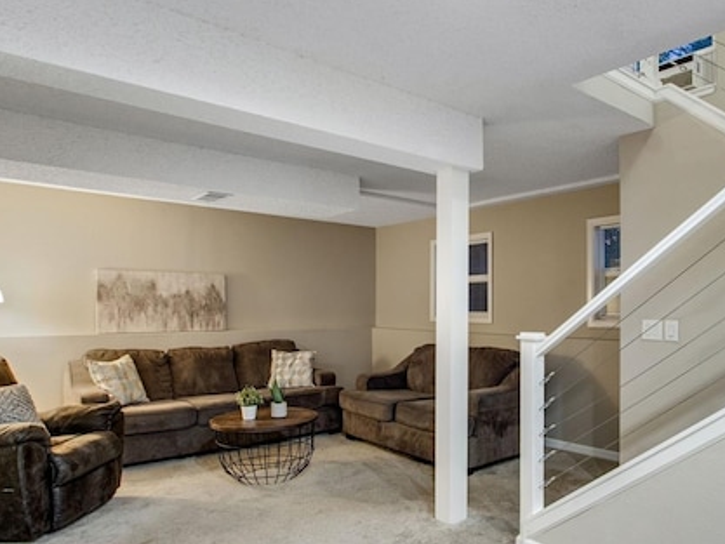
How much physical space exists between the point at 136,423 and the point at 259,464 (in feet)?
3.37

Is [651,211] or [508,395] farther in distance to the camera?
[508,395]

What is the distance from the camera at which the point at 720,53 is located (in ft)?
11.9

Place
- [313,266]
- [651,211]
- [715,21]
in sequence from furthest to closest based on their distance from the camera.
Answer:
1. [313,266]
2. [651,211]
3. [715,21]

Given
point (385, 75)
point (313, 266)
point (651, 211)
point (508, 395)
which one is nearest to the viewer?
point (385, 75)

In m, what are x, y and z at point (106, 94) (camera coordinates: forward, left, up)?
(2.32, 0.94, 0.66)

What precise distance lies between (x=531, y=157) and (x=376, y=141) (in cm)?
167

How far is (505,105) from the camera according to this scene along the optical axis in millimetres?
3055

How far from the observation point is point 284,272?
6707mm

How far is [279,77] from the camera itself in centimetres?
256

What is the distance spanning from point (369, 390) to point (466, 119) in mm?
3241

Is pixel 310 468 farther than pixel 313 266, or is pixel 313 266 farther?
pixel 313 266

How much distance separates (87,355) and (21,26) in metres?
3.92

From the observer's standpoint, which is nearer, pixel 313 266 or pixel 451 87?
pixel 451 87

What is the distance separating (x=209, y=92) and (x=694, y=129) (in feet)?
8.52

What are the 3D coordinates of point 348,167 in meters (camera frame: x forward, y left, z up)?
(4.53, 0.09, 0.81)

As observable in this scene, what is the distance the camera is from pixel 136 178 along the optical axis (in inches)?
153

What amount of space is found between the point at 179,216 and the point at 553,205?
12.2ft

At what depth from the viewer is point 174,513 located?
367 cm

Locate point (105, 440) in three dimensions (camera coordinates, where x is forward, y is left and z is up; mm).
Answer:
(3854, 1640, -1100)

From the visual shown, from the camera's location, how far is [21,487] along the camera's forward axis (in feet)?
10.9

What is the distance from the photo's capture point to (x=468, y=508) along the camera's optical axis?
11.4 feet

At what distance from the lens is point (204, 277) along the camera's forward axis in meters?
6.12
